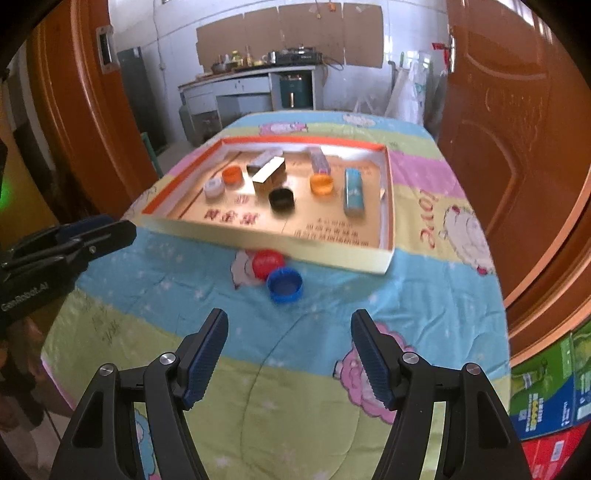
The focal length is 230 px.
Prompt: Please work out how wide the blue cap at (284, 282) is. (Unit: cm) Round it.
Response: approx. 3 centimeters

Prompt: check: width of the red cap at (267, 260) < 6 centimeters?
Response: yes

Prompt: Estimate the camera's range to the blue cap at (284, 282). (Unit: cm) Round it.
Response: approx. 20 centimeters

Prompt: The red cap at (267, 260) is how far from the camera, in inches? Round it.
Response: approx. 8 inches

